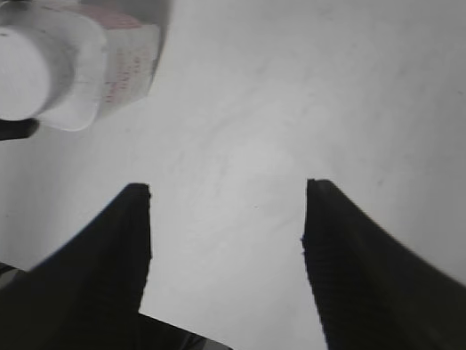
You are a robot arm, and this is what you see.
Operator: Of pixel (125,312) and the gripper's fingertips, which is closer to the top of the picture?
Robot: the gripper's fingertips
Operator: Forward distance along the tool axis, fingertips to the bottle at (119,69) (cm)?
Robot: around 13.4 cm
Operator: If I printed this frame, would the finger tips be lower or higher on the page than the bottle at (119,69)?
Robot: lower
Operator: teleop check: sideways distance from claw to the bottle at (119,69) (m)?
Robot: left by 0.057 m
